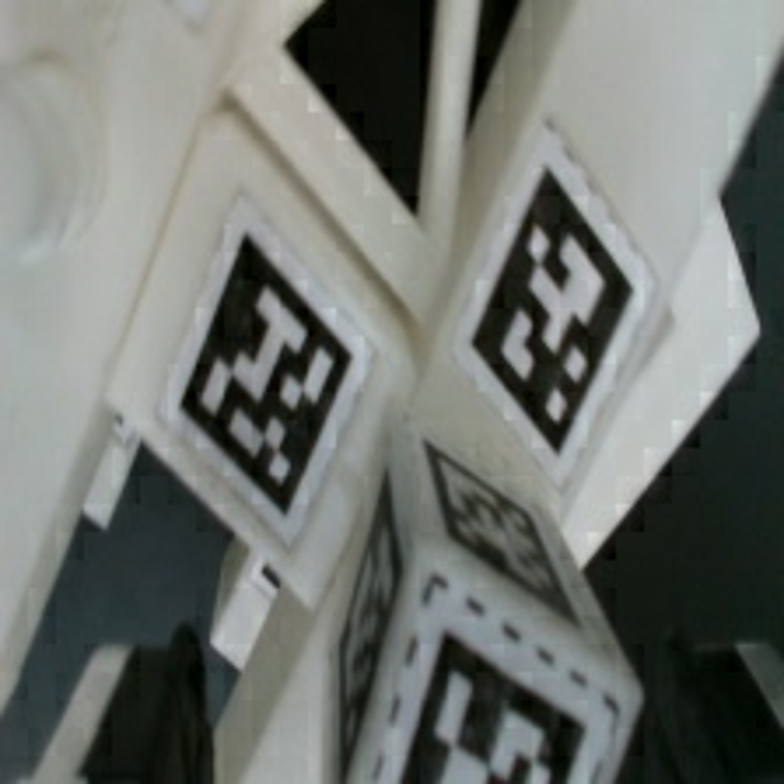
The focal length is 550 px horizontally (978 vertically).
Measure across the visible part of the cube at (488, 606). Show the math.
Actual span ≈ 3.8 cm
Opposite edges: (349, 602), (601, 611)
Apparent span = √((601 - 349)² + (611 - 602)²) = 252 px
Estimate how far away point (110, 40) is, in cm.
8.4
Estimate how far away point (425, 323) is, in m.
0.100
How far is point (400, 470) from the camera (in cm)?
8.5
